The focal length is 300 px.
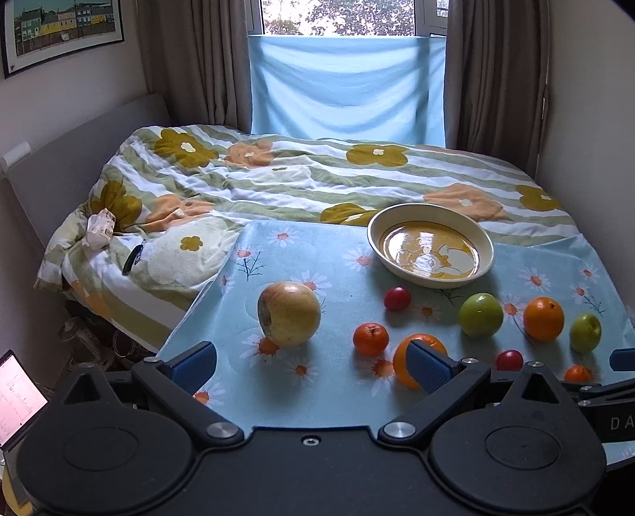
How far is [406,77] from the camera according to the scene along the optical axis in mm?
1372

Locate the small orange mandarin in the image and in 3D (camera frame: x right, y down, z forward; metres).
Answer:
(370, 339), at (0.056, 0.084, 0.301)

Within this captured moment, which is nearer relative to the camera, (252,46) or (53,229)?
(53,229)

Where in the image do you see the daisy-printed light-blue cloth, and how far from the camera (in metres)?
[336, 399], 0.275 metres

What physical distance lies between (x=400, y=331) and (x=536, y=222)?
79.4cm

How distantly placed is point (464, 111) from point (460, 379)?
5.427 ft

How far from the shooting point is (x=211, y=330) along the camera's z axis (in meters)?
0.347

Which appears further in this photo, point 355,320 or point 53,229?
point 53,229

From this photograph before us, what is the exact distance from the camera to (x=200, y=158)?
119.8cm

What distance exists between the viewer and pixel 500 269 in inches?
16.03

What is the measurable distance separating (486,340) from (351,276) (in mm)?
200

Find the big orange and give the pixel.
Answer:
[400, 359]

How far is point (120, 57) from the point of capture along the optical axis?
107.9cm

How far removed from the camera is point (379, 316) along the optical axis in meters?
0.357

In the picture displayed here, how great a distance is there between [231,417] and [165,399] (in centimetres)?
23.0

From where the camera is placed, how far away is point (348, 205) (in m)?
0.921

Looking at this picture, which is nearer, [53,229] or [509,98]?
[53,229]

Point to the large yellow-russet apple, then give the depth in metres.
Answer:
(288, 313), 0.297 metres

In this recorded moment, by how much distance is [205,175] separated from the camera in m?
1.145

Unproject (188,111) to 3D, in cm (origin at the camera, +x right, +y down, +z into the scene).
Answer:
(-74.5, -86.6, 148.9)

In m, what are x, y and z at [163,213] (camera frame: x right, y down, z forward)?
(-0.532, -0.159, 0.939)
